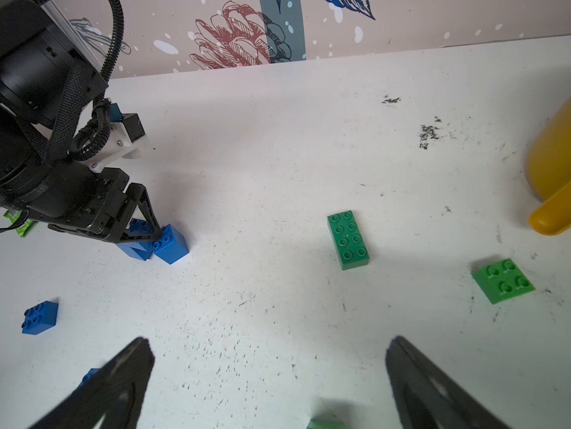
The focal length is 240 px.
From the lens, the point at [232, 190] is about 39.2 cm away.
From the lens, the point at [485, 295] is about 26.5 cm away.
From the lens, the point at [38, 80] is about 16.3 cm away.
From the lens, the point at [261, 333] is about 28.0 cm away.
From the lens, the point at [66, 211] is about 21.8 cm away.
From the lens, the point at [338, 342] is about 26.4 cm away.
